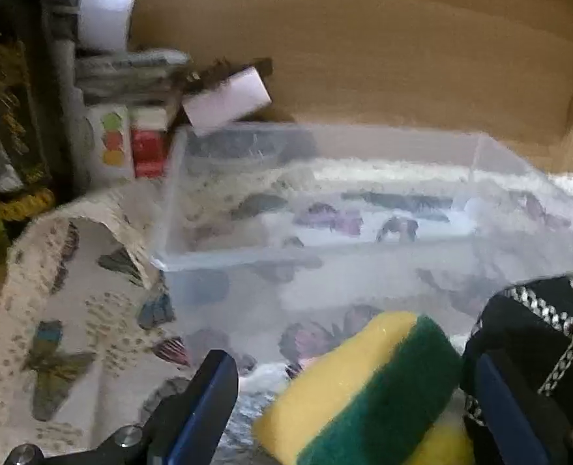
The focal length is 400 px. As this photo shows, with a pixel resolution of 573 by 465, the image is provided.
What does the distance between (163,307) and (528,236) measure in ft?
0.668

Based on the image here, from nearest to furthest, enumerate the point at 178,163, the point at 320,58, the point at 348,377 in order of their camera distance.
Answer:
the point at 348,377, the point at 178,163, the point at 320,58

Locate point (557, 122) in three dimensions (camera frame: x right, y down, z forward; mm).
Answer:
(379, -166, 465)

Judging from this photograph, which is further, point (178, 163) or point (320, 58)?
point (320, 58)

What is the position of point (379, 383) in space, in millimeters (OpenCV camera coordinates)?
(26, 44, 108)

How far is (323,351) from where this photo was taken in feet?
0.650

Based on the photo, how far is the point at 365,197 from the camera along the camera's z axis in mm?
355

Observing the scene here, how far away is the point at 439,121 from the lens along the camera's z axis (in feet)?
1.478

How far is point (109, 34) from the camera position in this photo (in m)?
0.252

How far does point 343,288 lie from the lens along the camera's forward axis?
17.4cm

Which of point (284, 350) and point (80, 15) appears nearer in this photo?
point (284, 350)

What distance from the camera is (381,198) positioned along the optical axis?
357 millimetres

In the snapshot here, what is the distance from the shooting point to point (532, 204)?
25.9 cm

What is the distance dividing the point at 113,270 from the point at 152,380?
0.097 m

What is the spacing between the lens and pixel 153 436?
7.5cm

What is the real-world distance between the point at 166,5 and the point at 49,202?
228mm

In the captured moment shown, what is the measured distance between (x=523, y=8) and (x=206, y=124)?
400 mm

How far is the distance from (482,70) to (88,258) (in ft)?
1.508

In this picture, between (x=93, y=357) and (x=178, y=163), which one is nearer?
(x=93, y=357)

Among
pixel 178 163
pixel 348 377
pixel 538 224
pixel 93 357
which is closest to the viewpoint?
pixel 348 377

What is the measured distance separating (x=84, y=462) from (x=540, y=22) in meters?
0.577

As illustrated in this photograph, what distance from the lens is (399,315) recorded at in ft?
0.406

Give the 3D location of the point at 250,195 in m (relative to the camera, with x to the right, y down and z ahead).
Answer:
(-0.030, -0.031, 0.332)
